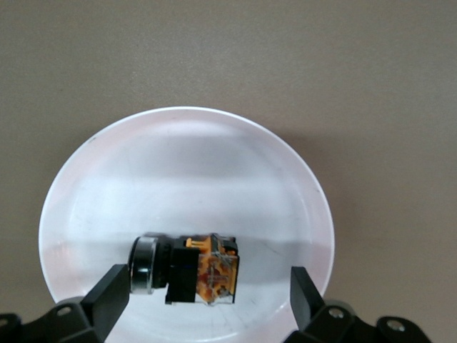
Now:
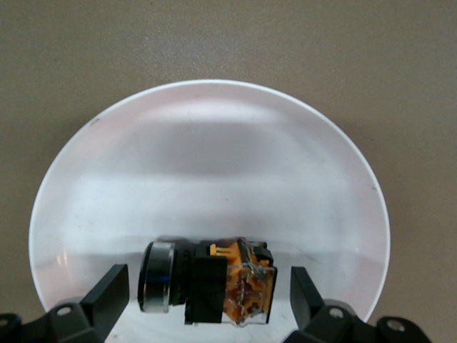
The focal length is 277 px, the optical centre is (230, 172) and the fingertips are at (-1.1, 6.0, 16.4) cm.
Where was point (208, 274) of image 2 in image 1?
[184, 262]
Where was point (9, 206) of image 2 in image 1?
[22, 209]
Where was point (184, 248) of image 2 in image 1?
[165, 241]
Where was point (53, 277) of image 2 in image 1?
[58, 268]
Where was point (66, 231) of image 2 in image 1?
[68, 229]
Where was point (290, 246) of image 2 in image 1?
[255, 240]
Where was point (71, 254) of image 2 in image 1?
[72, 249]
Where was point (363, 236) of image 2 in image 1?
[313, 231]
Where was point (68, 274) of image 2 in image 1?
[70, 265]
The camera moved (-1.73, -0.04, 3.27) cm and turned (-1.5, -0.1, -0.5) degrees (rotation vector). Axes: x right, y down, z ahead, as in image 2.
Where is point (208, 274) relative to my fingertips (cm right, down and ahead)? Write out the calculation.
In image 1: (184, 262)
Lens distortion: small
Without the rotation = (184, 262) rotated by (1.5, 0.1, 0.5) degrees = (184, 254)
Shift in x = 184 − 208 = -24 px
Pixels from centre = 184 − 230 = -46 px
Depth = (focal length × move right − pixels from centre × move ahead) ÷ shift = (277 × (-1.73) − (-46) × 3.27) ÷ (-24) = (-479.21 − (-150.42)) ÷ (-24) = -328.79 ÷ (-24) = 13.7 cm
Right of the camera = (x − centre x) × depth ÷ focal length = (208 − 230) × 13.7 ÷ 277 = -1.1 cm
Down from the camera = (y − centre y) × depth ÷ focal length = (274 − 172) × 13.7 ÷ 277 = 5.0 cm
From the fingertips = (right, down, depth) − fingertips = (-1.1, 5.0, 13.7) − (-1.1, 6.0, 16.4) = (0.0, -1.0, -2.7) cm
Would closing now pinch that exact spot? maybe
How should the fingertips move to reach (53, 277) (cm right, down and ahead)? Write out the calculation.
In image 1: (58, 268)
Lens distortion: small
Without the rotation = (58, 268) rotated by (1.5, 0.1, 0.5) degrees = (59, 258)
Shift in y = 258 − 277 = -19 px
Pixels from centre = 258 − 172 = 86 px
Depth = (focal length × move down − pixels from centre × move ahead) ÷ shift = (277 × (-0.04) − 86 × 3.27) ÷ (-19) = (-11.08 − 281.22) ÷ (-19) = -292.3 ÷ (-19) = 15.4 cm
Right of the camera = (x − centre x) × depth ÷ focal length = (53 − 230) × 15.4 ÷ 277 = -9.8 cm
Down from the camera = (y − centre y) × depth ÷ focal length = (277 − 172) × 15.4 ÷ 277 = 5.8 cm
From the fingertips = (right, down, depth) − fingertips = (-9.8, 5.8, 15.4) − (-1.1, 6.0, 16.4) = (-8.7, -0.2, -1.0) cm
Would closing now pinch that exact spot? no
